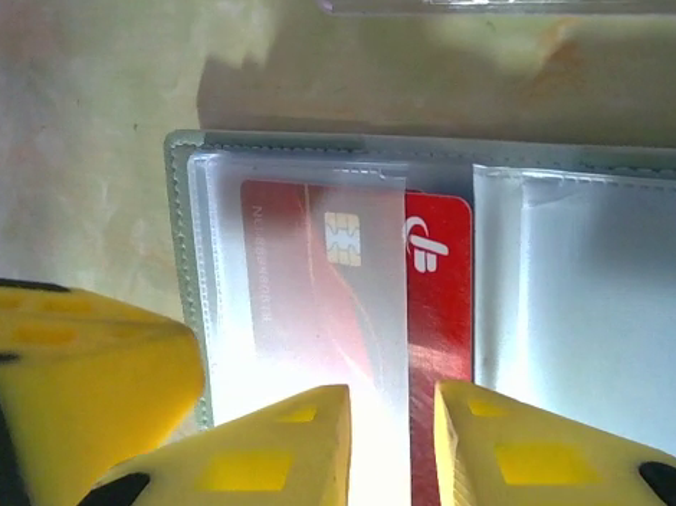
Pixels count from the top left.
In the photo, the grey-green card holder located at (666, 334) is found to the right of the gripper.
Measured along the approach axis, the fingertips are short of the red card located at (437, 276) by 20 mm.
